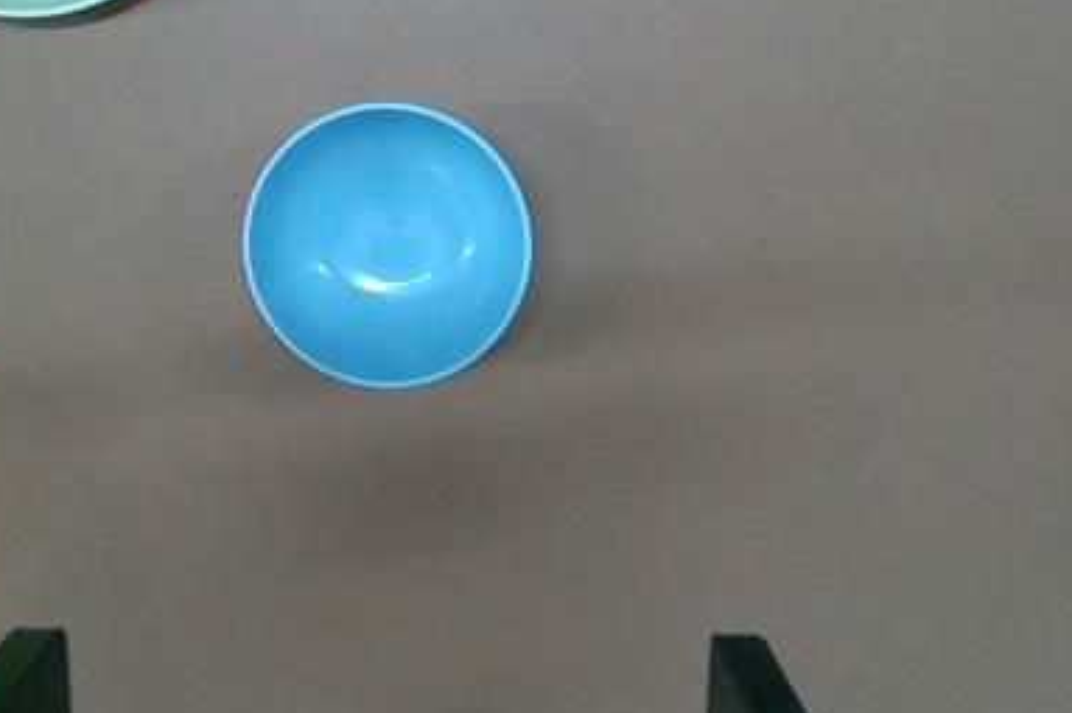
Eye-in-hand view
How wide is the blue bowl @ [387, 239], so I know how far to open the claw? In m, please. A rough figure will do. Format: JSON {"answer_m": 0.14}
